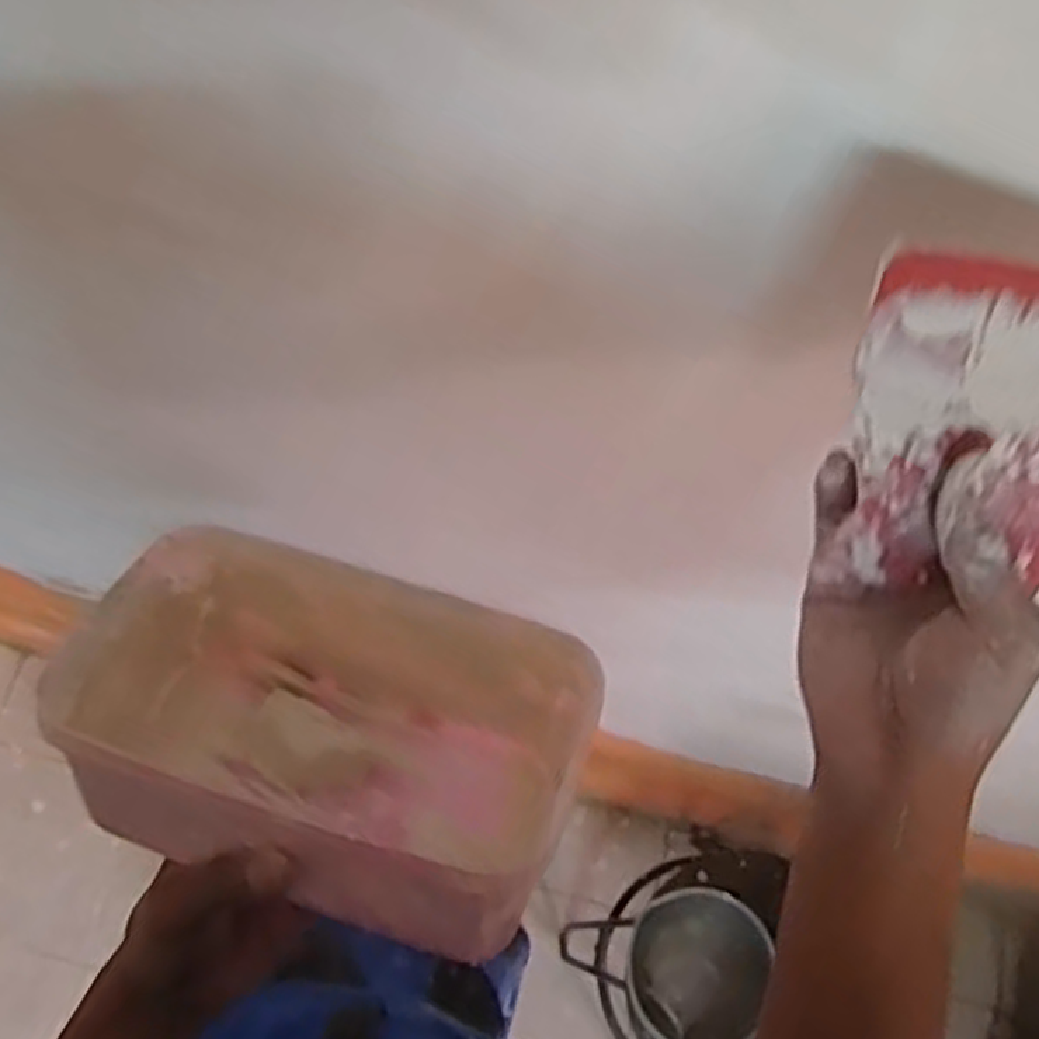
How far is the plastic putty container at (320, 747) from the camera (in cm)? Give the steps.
Endpoints: (58, 649), (567, 820)
Real size ≈ 20.8 cm
Apparent size = sqrt((567 - 58)^2 + (820 - 649)^2) = 537 px
Focal length ≈ 1050 px
Depth = focal length * real size / apparent size = 1050 * 20.8 / 537 = 40.7 cm
